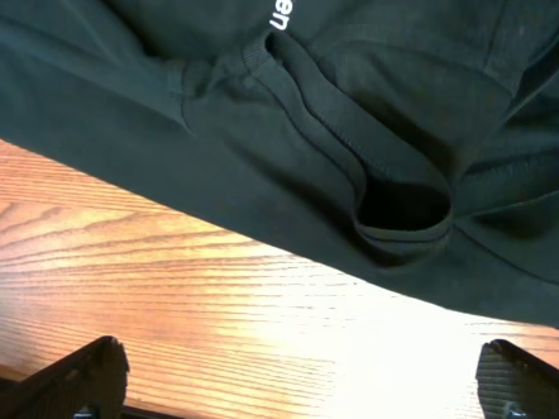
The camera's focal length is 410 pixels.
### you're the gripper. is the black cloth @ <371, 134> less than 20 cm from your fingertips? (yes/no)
Yes

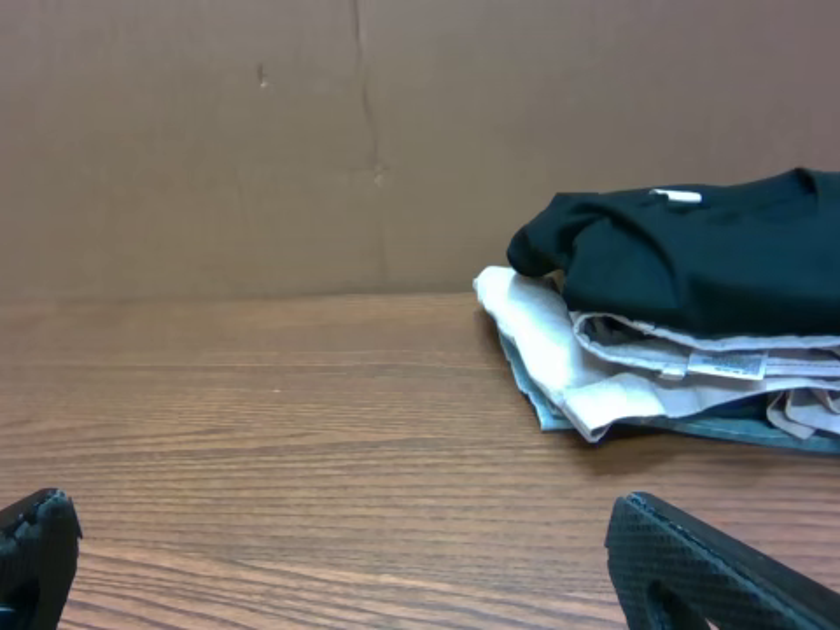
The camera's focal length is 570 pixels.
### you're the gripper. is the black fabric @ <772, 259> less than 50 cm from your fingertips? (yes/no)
Yes

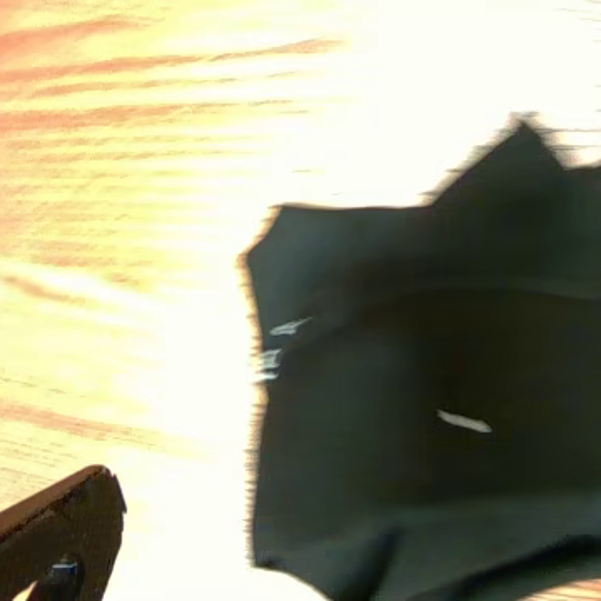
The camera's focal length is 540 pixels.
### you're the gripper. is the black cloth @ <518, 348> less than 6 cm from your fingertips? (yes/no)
No

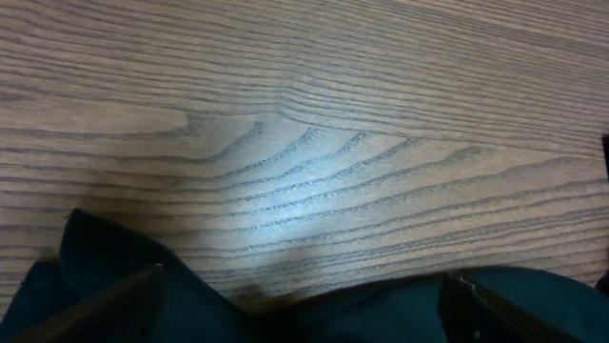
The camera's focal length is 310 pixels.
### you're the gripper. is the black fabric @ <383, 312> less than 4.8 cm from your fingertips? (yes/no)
No

